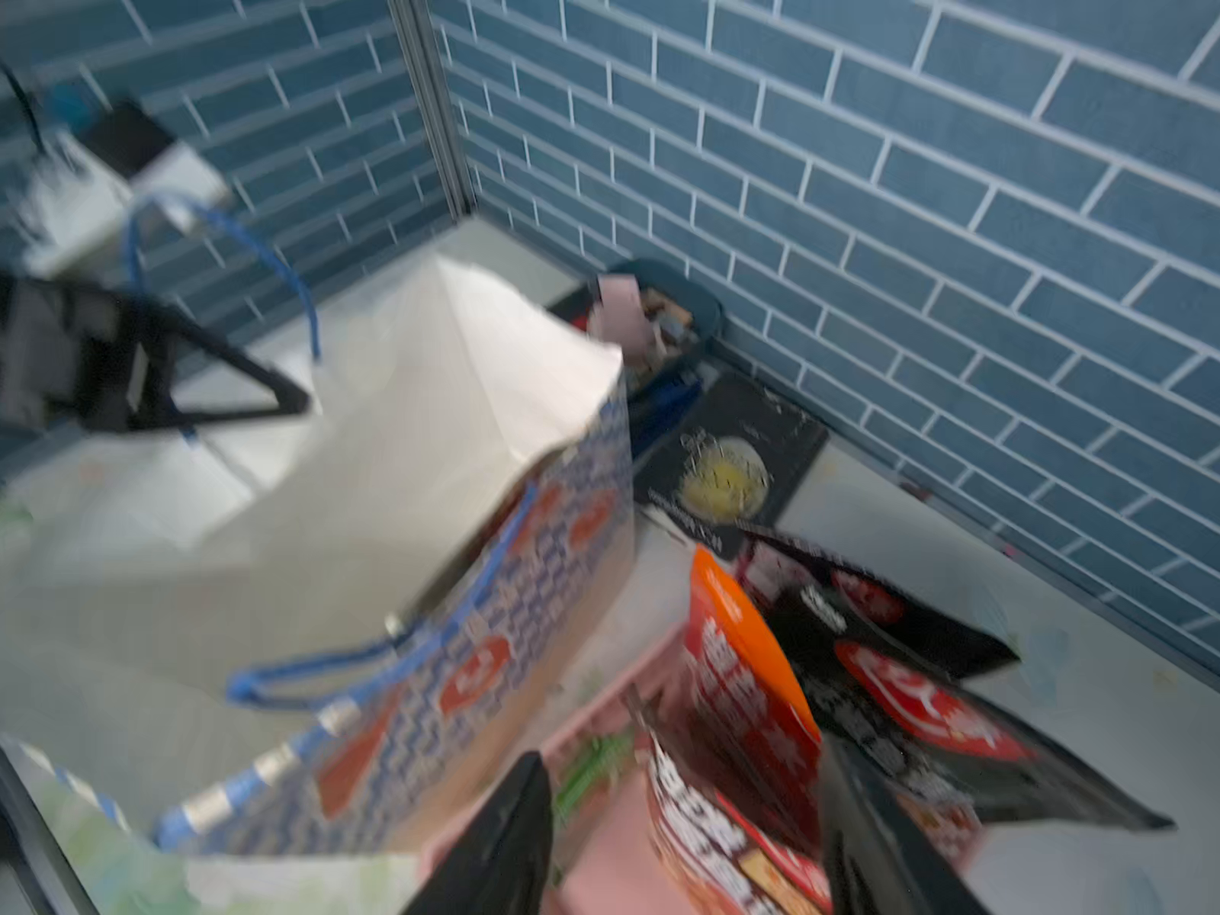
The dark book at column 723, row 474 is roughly 15.0 centimeters across.
